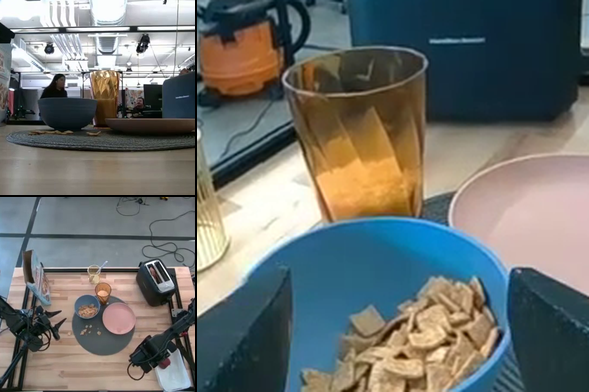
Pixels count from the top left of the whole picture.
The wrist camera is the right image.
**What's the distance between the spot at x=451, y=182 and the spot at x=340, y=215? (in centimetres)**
Roughly 19.2cm.

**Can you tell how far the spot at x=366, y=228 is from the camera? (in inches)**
Its depth is about 14.0in.

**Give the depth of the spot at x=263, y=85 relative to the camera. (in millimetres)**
The depth is 3167mm.

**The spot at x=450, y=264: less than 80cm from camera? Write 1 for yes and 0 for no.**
1

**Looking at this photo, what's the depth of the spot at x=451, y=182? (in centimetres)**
It's about 53.4cm away.

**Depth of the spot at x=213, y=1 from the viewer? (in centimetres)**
It's about 300.2cm away.

